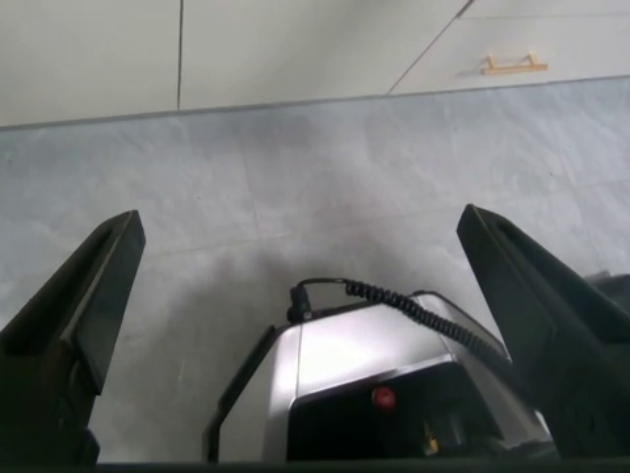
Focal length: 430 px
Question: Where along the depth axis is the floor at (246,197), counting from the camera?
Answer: 800 millimeters

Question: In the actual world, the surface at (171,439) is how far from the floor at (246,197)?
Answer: 439 millimeters

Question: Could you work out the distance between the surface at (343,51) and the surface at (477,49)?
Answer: 248 millimeters

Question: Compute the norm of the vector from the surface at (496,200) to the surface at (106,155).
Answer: 813 millimeters

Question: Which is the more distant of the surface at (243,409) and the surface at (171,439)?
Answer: the surface at (171,439)

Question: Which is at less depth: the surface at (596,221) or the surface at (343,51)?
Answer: the surface at (343,51)

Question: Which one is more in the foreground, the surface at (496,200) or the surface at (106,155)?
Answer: the surface at (106,155)

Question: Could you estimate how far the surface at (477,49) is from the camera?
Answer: 728 millimeters

